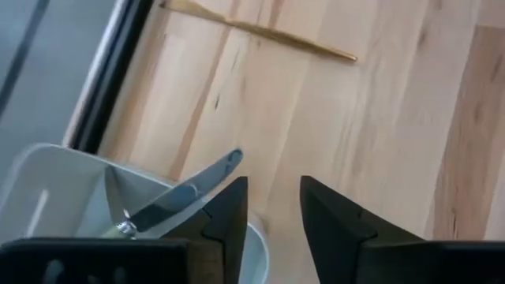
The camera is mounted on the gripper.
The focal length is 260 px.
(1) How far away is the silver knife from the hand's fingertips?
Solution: From the fingertips, the distance to the silver knife comes to 0.116 m.
